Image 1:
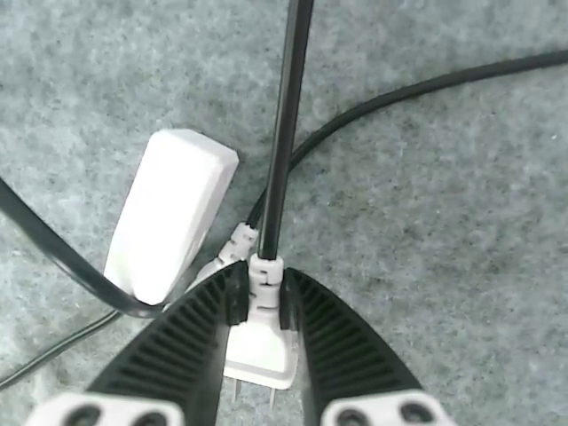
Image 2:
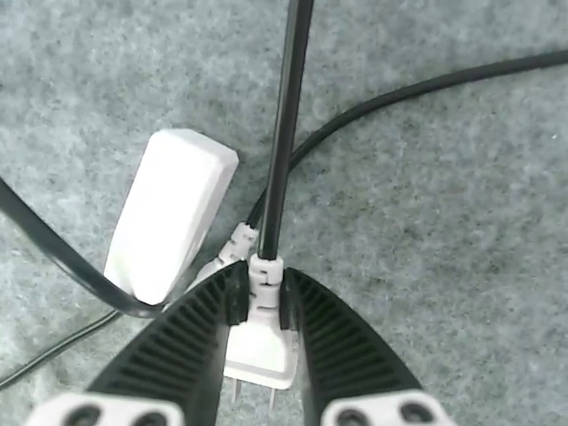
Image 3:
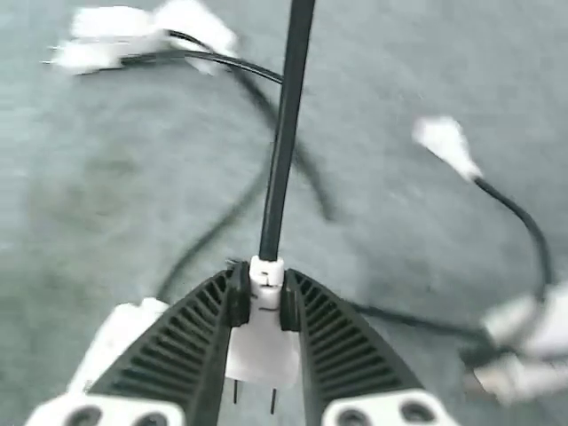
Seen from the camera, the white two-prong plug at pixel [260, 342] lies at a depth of twelve centimetres.
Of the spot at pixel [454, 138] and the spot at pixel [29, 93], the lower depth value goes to the spot at pixel [454, 138].
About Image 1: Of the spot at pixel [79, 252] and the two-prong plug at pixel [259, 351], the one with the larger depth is the spot at pixel [79, 252].
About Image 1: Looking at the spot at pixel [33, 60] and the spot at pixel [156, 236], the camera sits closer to the spot at pixel [156, 236].
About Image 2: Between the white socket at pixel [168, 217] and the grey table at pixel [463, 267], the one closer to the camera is the white socket.
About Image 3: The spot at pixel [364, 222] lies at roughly twenty-two centimetres from the camera.
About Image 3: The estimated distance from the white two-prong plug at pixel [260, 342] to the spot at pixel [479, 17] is twenty-six centimetres.
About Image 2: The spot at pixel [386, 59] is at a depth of twelve centimetres.
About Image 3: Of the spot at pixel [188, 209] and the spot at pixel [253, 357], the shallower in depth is the spot at pixel [253, 357].
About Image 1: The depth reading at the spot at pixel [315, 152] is thirteen centimetres.
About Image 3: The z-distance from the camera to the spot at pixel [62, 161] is twenty-six centimetres.
